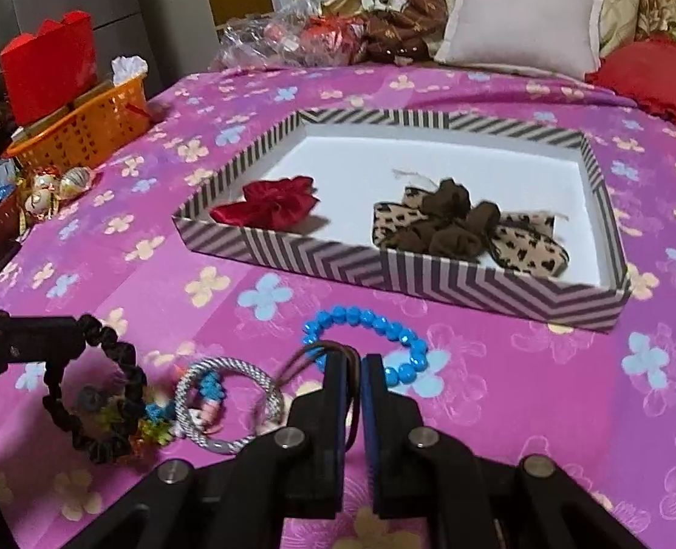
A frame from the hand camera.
[INFO] the leopard-print bow at x=464, y=226 depth from viewpoint (centimeters): 22.2
[INFO] nearer of the orange basket at x=84, y=129 and the spot at x=145, y=333: spot at x=145, y=333
[INFO] lens-to-white pillow at x=522, y=17 distance (centimeters): 64.6
[INFO] foreground pick, the spot at x=396, y=432 vs the spot at x=524, y=316: spot at x=396, y=432
[INFO] the red scrunchie at x=269, y=208 vs the striped box at x=491, y=287 farther: red scrunchie
